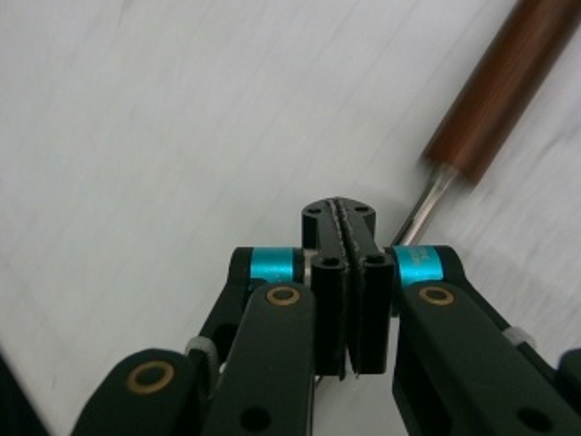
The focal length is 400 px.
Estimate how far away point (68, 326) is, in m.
0.165
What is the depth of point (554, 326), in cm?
10.2
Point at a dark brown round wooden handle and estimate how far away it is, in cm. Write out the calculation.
Location: (536, 31)
Edge pixels: (481, 61), (532, 94)
Size in pixels = √((532 - 481)² + (94 - 61)²) = 61 px
Actual size ≈ 1.7 cm
Depth = focal length × actual size / size in pixels = 400 × 1.7 / 61 = 11.1 cm
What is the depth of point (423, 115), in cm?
12.4
